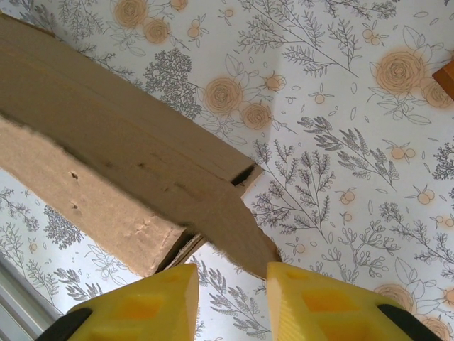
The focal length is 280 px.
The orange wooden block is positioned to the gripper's right.
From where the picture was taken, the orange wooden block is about 24.6 centimetres away.
